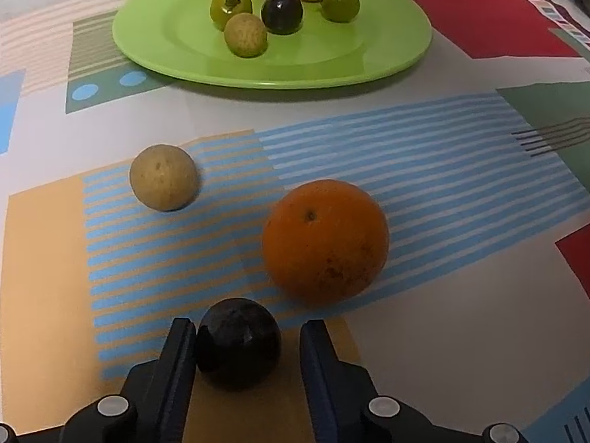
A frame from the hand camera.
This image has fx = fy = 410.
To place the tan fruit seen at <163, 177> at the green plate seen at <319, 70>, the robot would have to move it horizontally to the right in the image.
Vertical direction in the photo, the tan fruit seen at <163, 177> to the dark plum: down.
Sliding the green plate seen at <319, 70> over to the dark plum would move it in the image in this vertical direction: down.
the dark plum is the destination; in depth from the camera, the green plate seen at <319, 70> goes closer
